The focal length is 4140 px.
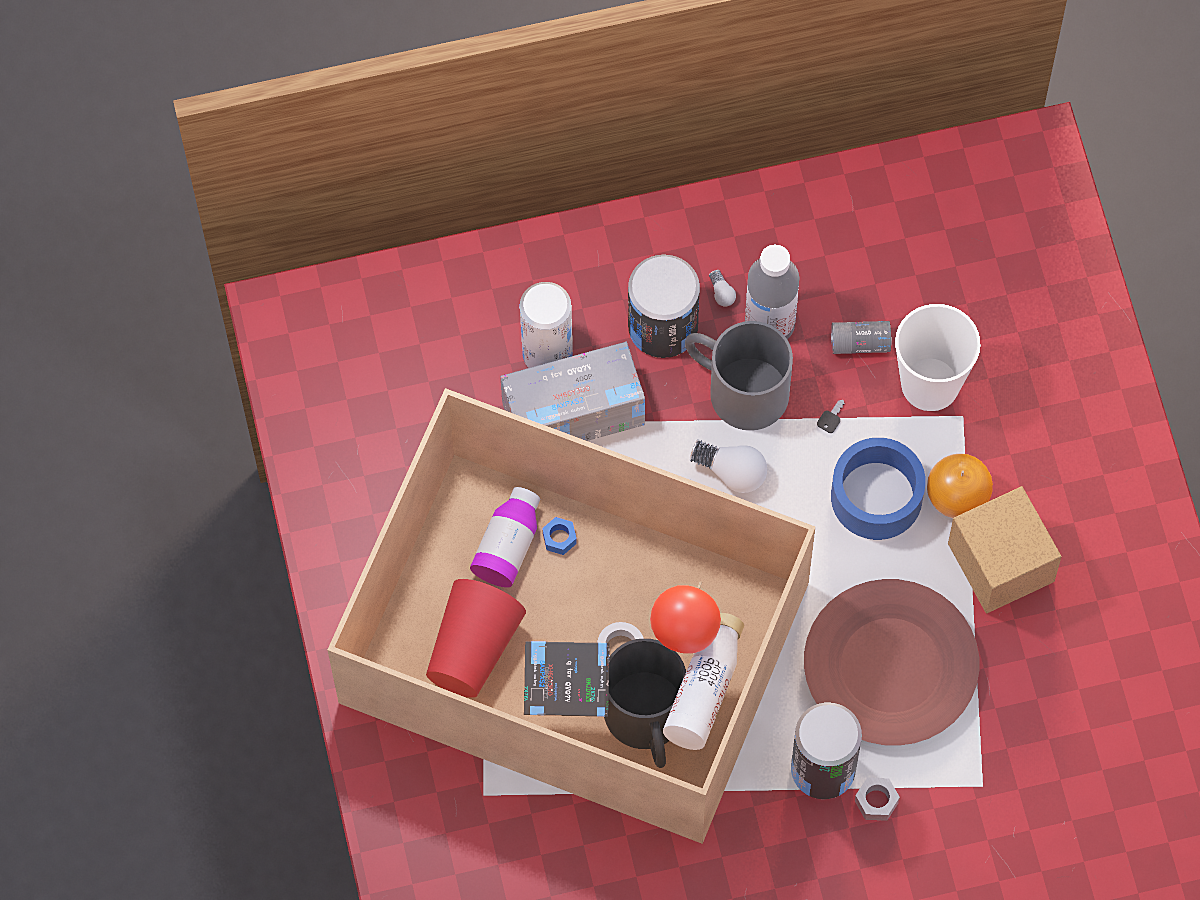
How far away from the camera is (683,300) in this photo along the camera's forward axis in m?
4.279

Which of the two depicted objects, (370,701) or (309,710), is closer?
(370,701)

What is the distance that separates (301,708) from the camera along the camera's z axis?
5.063m

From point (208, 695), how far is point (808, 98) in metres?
1.130

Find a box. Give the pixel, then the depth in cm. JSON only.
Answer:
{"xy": [566, 678], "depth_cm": 410.3}

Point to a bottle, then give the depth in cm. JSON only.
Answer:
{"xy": [507, 539], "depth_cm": 424.7}

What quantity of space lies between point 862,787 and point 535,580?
0.403m

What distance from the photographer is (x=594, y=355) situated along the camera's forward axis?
14.091 ft

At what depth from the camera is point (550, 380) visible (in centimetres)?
428.5

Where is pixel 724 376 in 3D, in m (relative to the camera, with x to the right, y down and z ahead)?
(0.131, -0.077, 4.362)

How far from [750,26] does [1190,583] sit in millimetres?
737

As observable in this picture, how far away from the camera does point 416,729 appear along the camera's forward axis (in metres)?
4.211

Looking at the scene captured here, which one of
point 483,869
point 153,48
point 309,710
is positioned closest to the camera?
point 483,869

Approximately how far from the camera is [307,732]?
198.88 inches

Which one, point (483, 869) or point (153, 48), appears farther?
point (153, 48)

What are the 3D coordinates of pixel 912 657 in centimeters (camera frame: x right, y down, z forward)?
(32.0, 21.3, 424.7)

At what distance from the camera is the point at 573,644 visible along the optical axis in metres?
4.105

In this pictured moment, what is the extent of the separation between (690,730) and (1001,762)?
35.1 centimetres

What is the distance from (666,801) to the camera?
13.429 feet
